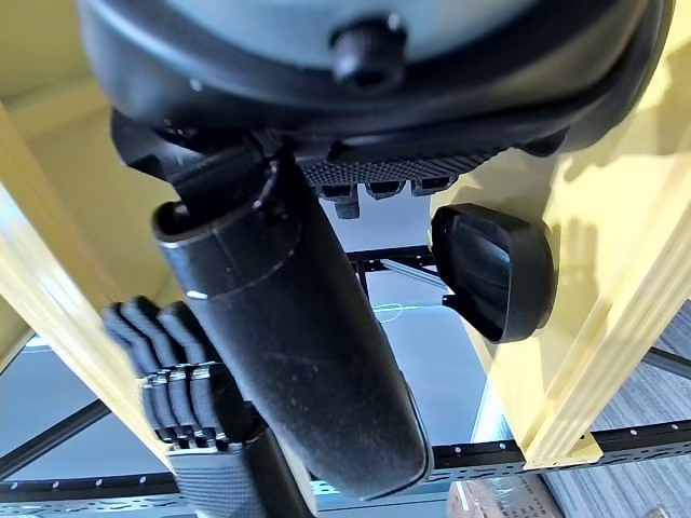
the surface at column 310, row 235 depth from viewpoint (inches) ... 2.5
the surface at column 41, row 271 depth from viewpoint (inches) ... 8.1
straight-line distance the surface at column 515, row 315 to the surface at column 41, row 271 (inches) ... 16.2
the surface at column 515, row 315/the surface at column 514, row 461 closer to camera ... surface at column 515, row 315
